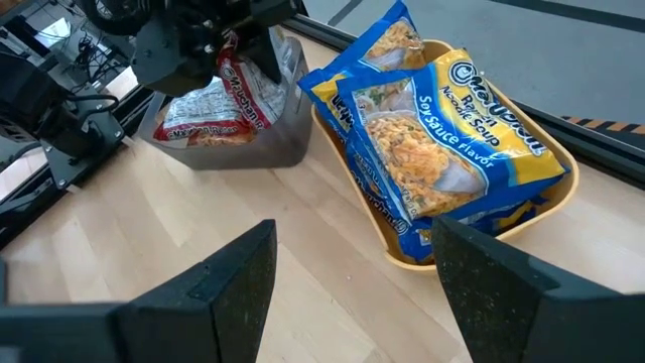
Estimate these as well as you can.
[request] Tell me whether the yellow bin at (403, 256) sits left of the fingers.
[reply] no
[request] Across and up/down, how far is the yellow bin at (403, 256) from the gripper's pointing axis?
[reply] right 2.0 inches, down 3.3 inches
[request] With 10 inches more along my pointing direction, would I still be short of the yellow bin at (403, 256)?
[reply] no
